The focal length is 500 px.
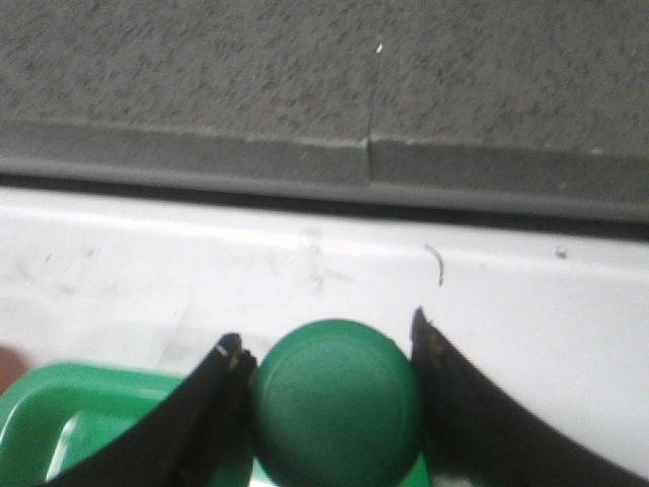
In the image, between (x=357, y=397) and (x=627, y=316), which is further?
(x=627, y=316)

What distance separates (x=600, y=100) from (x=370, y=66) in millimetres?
106

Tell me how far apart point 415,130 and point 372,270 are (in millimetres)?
100

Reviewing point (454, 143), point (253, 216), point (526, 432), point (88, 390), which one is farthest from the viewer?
point (253, 216)

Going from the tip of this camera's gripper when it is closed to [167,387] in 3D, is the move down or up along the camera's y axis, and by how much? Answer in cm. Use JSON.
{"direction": "down", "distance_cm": 4.4}

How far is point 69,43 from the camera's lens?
10.97 inches

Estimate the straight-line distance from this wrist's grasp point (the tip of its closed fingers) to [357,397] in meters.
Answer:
0.031

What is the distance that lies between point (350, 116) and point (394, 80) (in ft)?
0.097

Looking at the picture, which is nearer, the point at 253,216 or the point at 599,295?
the point at 599,295

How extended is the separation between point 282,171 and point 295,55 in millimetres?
60

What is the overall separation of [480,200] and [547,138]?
2.36 inches

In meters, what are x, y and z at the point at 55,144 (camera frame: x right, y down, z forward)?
(-0.147, -0.048, 0.279)

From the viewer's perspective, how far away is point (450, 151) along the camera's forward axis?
0.228 meters

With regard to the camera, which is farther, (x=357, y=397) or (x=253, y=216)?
(x=253, y=216)

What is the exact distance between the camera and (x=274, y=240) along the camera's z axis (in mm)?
315

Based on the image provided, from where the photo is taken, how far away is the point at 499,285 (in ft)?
0.940

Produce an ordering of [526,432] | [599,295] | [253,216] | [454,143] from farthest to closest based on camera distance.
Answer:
[253,216], [599,295], [454,143], [526,432]

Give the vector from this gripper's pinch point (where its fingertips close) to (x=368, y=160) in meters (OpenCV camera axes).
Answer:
(0.020, -0.066, 0.123)

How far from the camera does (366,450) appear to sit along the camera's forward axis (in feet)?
0.269

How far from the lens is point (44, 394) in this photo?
10.09 inches

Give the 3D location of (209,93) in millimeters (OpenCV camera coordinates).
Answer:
(-56, -69, 252)

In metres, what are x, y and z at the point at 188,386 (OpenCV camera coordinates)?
(-0.021, 0.024, 0.080)

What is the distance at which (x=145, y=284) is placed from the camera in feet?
1.015

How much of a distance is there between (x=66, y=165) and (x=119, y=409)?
0.489ft

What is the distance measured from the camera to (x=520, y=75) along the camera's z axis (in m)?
0.236

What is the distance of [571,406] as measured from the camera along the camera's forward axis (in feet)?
0.838

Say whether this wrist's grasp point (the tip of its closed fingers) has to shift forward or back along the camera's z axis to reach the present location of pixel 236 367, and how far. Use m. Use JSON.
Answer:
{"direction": "back", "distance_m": 0.026}
